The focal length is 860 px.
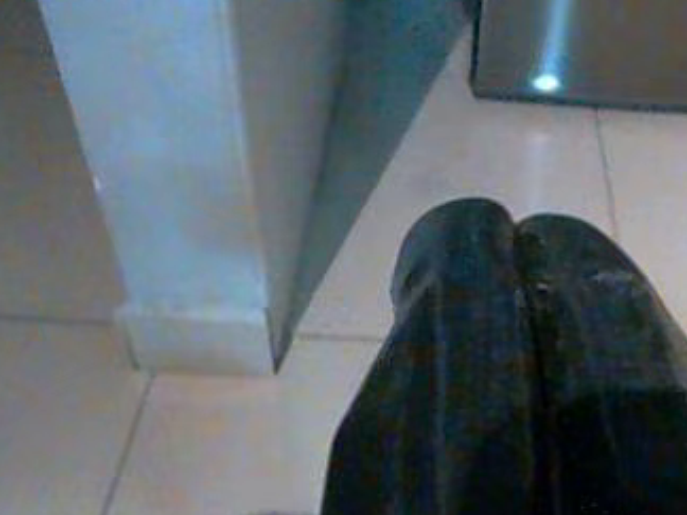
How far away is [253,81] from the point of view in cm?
75.5

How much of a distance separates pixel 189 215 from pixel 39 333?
308mm

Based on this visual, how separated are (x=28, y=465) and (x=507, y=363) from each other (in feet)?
3.076

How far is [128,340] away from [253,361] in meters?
0.131

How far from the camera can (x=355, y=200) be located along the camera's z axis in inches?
45.52

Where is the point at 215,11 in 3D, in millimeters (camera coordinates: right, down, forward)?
(-98, -188, 661)

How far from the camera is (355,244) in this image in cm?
110.1

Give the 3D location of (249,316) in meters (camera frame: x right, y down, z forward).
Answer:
(-0.095, 0.059, 0.912)

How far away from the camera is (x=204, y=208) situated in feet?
2.682

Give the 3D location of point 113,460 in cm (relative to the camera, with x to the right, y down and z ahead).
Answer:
(-22.7, 20.0, 92.4)

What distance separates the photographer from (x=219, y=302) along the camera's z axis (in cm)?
91.1

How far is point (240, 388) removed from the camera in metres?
0.967

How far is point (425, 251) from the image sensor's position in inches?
3.29

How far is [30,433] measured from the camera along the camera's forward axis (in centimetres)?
94.8

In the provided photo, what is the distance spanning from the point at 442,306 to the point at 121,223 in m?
0.803

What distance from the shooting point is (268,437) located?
92.8 centimetres

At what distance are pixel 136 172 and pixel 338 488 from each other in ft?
2.484

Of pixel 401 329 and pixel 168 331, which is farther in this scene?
pixel 168 331

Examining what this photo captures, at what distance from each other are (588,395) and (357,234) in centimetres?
104.7
